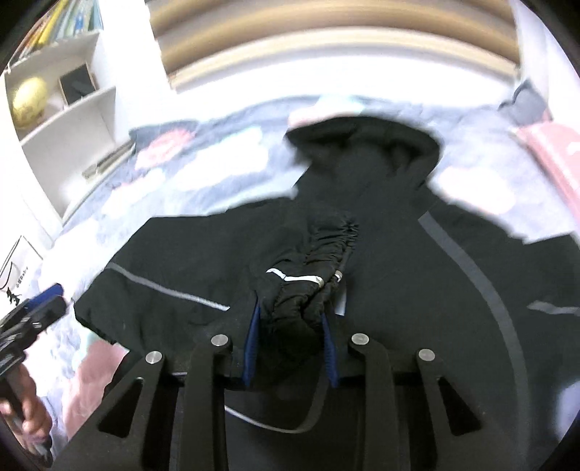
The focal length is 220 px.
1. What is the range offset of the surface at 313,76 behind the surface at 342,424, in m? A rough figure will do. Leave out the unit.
0.47
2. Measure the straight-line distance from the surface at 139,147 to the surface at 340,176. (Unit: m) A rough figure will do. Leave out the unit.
0.97
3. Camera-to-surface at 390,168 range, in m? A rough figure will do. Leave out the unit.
0.32
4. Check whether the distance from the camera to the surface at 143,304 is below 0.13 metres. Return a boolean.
false
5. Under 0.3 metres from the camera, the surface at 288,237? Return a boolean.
true
